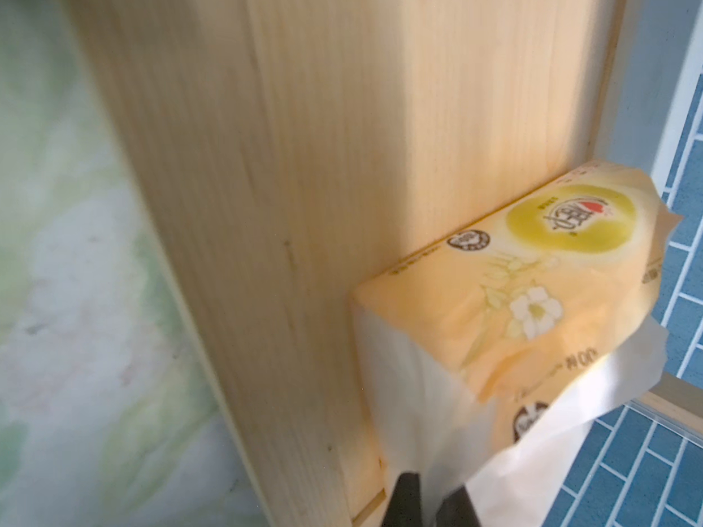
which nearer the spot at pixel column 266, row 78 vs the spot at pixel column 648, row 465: the spot at pixel column 266, row 78
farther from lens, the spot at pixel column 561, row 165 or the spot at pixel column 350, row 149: the spot at pixel column 561, row 165
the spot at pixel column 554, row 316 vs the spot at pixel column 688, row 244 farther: the spot at pixel column 688, row 244
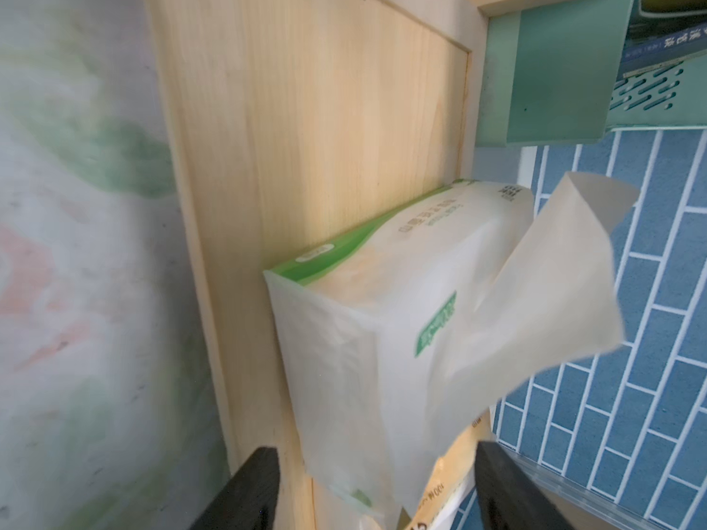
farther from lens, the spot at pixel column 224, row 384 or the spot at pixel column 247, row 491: the spot at pixel column 224, row 384
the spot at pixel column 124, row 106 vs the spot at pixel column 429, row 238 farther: the spot at pixel column 429, row 238
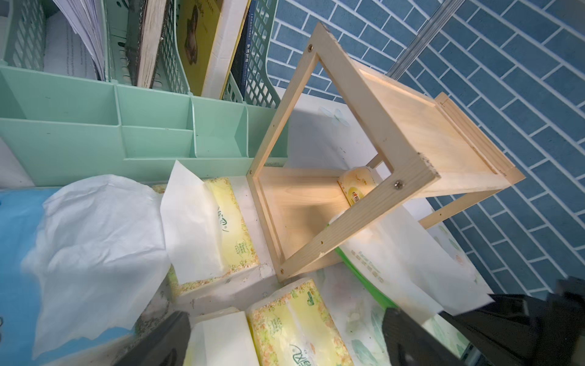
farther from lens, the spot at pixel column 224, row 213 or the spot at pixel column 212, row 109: the spot at pixel column 212, row 109
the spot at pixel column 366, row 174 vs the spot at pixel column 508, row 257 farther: the spot at pixel column 508, row 257
